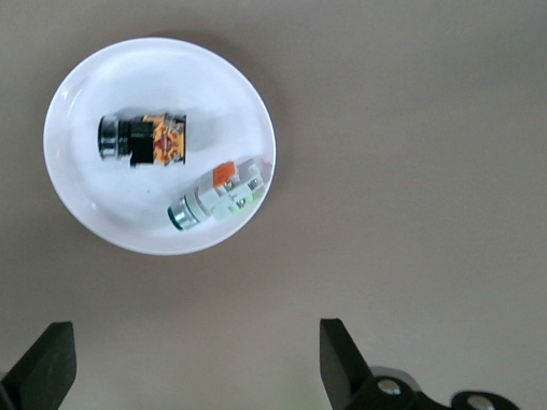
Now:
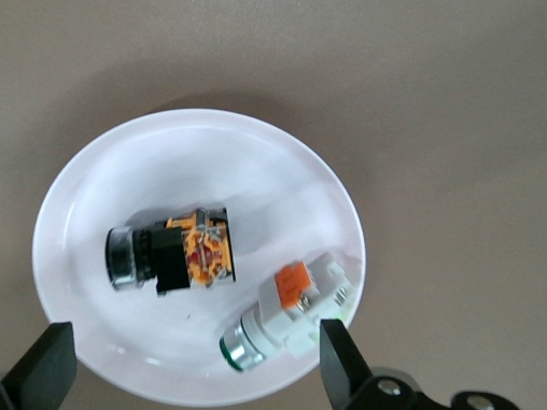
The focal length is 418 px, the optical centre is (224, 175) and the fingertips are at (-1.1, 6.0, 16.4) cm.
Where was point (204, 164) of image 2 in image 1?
[175, 81]
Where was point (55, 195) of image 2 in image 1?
[65, 87]
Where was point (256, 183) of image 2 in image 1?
[210, 101]
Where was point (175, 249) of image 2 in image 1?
[146, 139]
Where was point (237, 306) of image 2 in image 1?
[183, 188]
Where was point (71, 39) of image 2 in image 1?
out of view
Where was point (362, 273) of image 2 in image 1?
[271, 174]
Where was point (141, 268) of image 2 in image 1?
[122, 146]
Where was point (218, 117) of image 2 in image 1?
[189, 49]
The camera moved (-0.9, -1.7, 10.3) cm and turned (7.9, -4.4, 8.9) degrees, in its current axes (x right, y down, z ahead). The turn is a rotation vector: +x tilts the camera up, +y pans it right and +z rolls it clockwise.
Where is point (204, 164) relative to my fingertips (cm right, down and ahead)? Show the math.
Match in image 1: (175, 81)
Lens distortion: small
Corrected for the turn = (175, 81) rotated by (-7.9, 4.4, -8.9) degrees = (199, 146)
Shift in y = 146 - 164 = -18 px
Pixels from centre = 146 - 175 = -29 px
Depth = (focal length · move down - pixels from centre · move ahead) / shift = (418 · (-1.7) - (-29) · 10.3) / (-18) = (-710.6 - (-298.7)) / (-18) = -411.9 / (-18) = 22.9 cm
Right of the camera = (x - centre x) · depth / focal length = (204 - 224) · 22.9 / 418 = -1.1 cm
Down from the camera = (y - centre y) · depth / focal length = (164 - 175) · 22.9 / 418 = -0.6 cm
Offset = (right, down, depth) - fingertips = (-1.1, -0.6, 22.9) - (-1.1, 6.0, 16.4) = (0.0, -6.6, 6.5) cm
Between the fingers? no
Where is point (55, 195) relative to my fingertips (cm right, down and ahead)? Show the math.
Match in image 1: (65, 87)
Lens distortion: small
Corrected for the turn = (65, 87) rotated by (-7.9, 4.4, -8.9) degrees = (96, 169)
Shift in x = 96 - 55 = 41 px
Pixels from centre = 96 - 224 = -128 px
Depth = (focal length · move right - pixels from centre · move ahead) / shift = (418 · (-0.9) - (-128) · 10.3) / 41 = (-376.2 - (-1318.4)) / 41 = 942.2 / 41 = 23.0 cm
Right of the camera = (x - centre x) · depth / focal length = (55 - 224) · 23.0 / 418 = -9.3 cm
Down from the camera = (y - centre y) · depth / focal length = (195 - 175) · 23.0 / 418 = 1.1 cm
Offset = (right, down, depth) - fingertips = (-9.3, 1.1, 23.0) - (-1.1, 6.0, 16.4) = (-8.2, -4.9, 6.6) cm
Between the fingers? no
